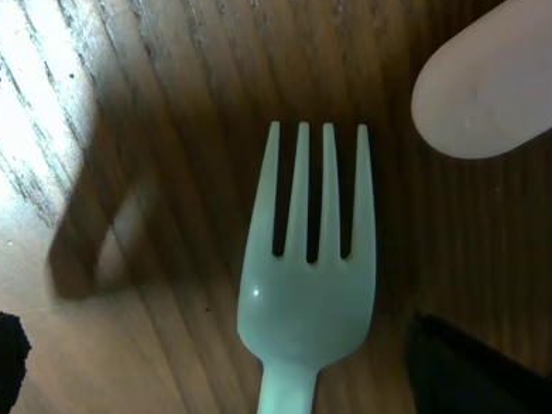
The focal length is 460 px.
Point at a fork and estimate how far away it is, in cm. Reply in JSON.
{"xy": [305, 304], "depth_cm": 8.5}
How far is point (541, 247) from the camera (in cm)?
9.0
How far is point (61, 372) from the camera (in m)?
0.117
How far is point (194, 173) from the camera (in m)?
0.087
